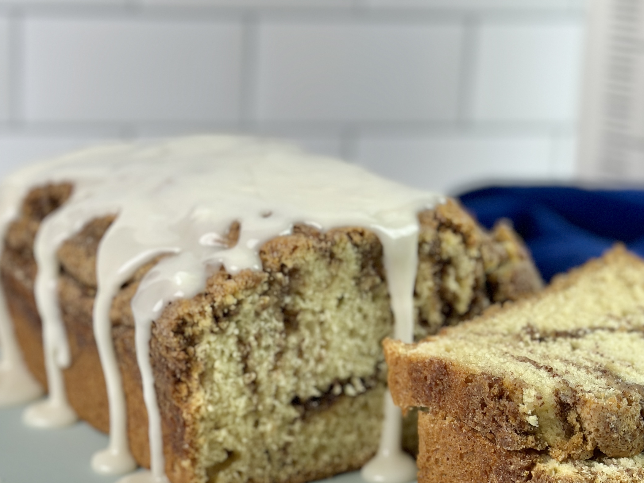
- Along the viewing direction, how far away is the stack of bread slices at 608,429?
1. 86.7 cm
2. 58.1 cm
3. 38.9 cm
- 2. 58.1 cm
